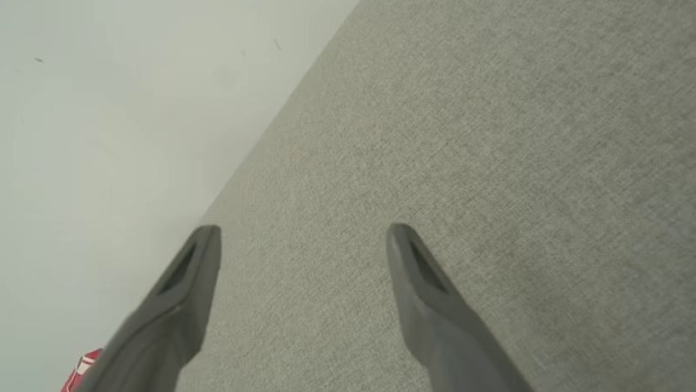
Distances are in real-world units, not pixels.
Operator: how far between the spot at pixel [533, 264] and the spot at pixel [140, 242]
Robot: Around 68.1 centimeters.
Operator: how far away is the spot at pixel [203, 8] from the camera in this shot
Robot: Around 48.8 centimeters.
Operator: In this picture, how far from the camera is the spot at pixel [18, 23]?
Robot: Around 45.3 centimeters.
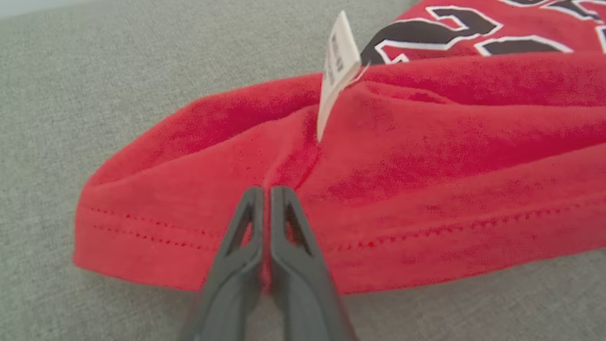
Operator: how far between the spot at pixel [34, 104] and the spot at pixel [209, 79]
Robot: Around 8.9 centimeters.
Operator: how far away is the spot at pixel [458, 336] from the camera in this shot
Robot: Around 14.3 centimeters.
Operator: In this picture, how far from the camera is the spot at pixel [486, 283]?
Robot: Around 15.6 centimeters.
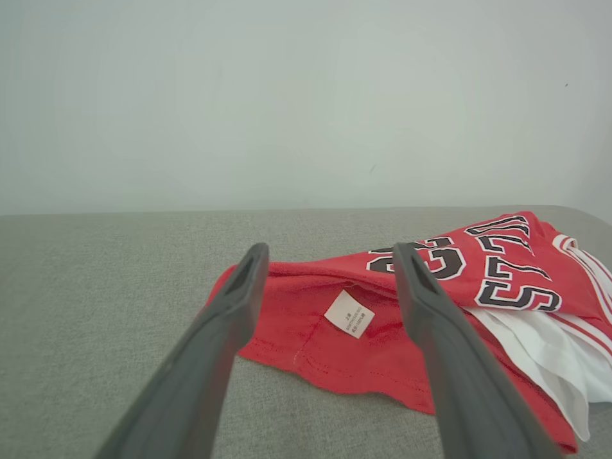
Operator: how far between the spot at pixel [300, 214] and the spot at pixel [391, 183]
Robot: Around 27.9 centimeters.
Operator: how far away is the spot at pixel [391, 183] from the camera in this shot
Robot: Around 59.5 centimeters.
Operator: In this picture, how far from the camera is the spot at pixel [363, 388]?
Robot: Around 18.9 centimeters.
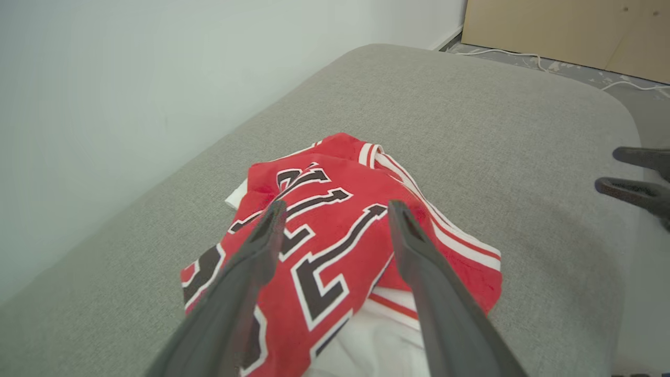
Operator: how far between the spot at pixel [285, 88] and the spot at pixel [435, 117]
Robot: Around 38.9 centimeters.
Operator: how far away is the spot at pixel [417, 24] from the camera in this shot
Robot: Around 91.7 centimeters.
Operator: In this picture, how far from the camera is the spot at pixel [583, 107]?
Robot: Around 32.4 centimeters.
